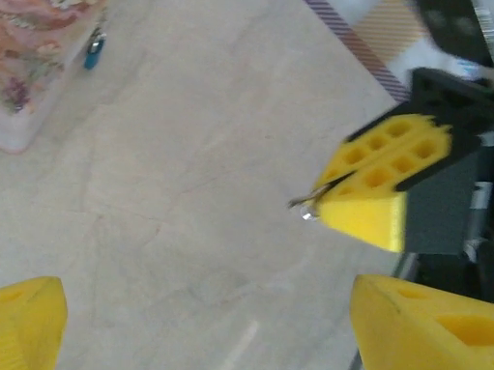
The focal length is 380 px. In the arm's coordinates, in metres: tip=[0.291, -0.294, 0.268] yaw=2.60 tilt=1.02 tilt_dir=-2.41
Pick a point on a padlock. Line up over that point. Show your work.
Padlock: at (95, 50)
Spot straight below the gripper: (69, 336)
Offset right in the picture ≈ -0.020 m, ignoring height (the point only appears right of the landing spot because of the viewpoint)
Offset up in the picture ≈ 0.240 m
Picture right, in the arm's axes = (cos(yaw), sin(yaw)) = (cos(2.60), sin(2.60)) = (-0.857, 0.516)
Picture up, in the arm's axes = (-sin(yaw), cos(yaw)) = (-0.516, -0.857)
Move = offset right * picture right + offset up * picture up = -0.020 * (-0.857, 0.516) + 0.240 * (-0.516, -0.857) = (-0.107, -0.216) m
New position = tip + move = (0.291, -0.294) + (-0.107, -0.216) = (0.184, -0.510) m
Distance to move = sqrt((-0.107)^2 + (-0.216)^2) = 0.241 m
Lined up already (within 0.02 m)? 0.241 >= 0.02, so no
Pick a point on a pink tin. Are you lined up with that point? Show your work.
Pink tin: at (8, 6)
Spot straight below the gripper: (69, 336)
Offset right in the picture ≈ -0.091 m
Offset up in the picture ≈ 0.221 m
Picture right, in the arm's axes = (cos(yaw), sin(yaw)) = (cos(2.60), sin(2.60)) = (-0.857, 0.516)
Picture up, in the arm's axes = (-sin(yaw), cos(yaw)) = (-0.516, -0.857)
Move = offset right * picture right + offset up * picture up = -0.091 * (-0.857, 0.516) + 0.221 * (-0.516, -0.857) = (-0.036, -0.236) m
New position = tip + move = (0.291, -0.294) + (-0.036, -0.236) = (0.255, -0.530) m
Distance to move = sqrt((-0.036)^2 + (-0.236)^2) = 0.239 m
Lined up (within 0.02 m)? 0.239 >= 0.02, so no
